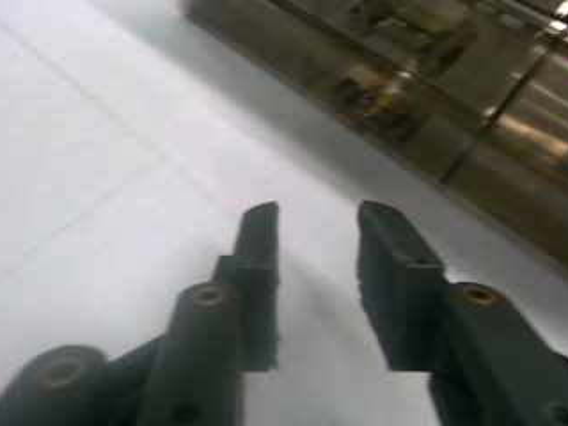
Measured point to point, the spot at pixel 442,36 and the box seen at 531,134 are 3.9 centimetres apart.
The box seen at 531,134 is at a depth of 11.4 centimetres.
Of the spot at pixel 284,50 and the spot at pixel 307,304, the one with the larger depth is the spot at pixel 284,50.
In this image, the depth of the spot at pixel 86,205 is roughly 14.0 centimetres.
The spot at pixel 567,244 is at a depth of 12.9 centimetres.
The image puts the spot at pixel 396,121 at a depth of 14.4 centimetres.
